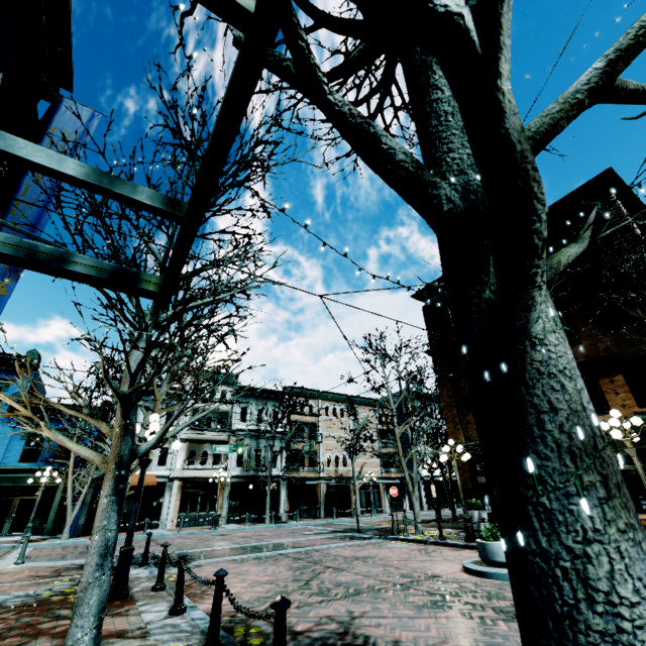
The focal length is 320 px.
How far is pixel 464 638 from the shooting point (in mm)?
4598

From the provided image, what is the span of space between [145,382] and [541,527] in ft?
15.8

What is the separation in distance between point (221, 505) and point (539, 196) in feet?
99.2

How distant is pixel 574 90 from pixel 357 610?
767cm

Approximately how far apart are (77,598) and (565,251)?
6.02 m

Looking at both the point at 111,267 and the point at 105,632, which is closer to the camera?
the point at 111,267

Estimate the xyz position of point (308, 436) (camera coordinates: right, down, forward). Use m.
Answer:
(-1.47, 11.43, 32.50)

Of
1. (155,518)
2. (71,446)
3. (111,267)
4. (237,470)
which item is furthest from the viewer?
(237,470)

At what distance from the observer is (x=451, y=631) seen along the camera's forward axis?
4848 millimetres

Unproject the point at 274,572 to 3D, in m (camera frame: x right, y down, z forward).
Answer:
(-1.37, 7.00, 9.05)

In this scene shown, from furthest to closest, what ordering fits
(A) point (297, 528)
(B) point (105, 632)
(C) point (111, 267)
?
1. (A) point (297, 528)
2. (B) point (105, 632)
3. (C) point (111, 267)

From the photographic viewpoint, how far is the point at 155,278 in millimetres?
2391

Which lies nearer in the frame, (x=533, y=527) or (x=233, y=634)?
(x=533, y=527)

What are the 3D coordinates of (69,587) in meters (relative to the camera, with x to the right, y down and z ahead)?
(-5.88, 6.13, 7.48)

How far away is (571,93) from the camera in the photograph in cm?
119

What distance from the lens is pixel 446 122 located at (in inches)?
52.2

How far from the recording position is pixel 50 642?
4.67 m

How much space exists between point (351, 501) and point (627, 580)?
3590 cm

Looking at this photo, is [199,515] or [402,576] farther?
[199,515]

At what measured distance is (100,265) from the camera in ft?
7.27

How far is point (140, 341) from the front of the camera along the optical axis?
17.7 ft

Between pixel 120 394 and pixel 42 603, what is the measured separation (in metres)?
5.84

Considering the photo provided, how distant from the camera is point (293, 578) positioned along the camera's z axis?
8297 mm
